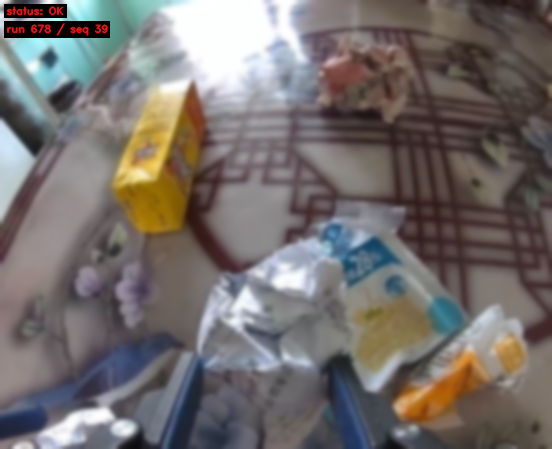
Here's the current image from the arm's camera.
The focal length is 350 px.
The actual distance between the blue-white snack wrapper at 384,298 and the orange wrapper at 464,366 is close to 6.1 cm.
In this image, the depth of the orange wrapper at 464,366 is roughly 14.3 cm.
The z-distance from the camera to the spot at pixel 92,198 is 31.4 cm.
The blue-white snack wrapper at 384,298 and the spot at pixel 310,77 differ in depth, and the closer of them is the blue-white snack wrapper at 384,298.
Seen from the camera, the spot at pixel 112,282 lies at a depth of 25.2 cm.
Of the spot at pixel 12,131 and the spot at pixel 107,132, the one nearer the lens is the spot at pixel 107,132.
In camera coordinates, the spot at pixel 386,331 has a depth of 18.2 cm.
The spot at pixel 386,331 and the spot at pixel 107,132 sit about 37.0 cm from each other.
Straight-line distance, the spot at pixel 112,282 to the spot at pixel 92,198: 10.9 cm.
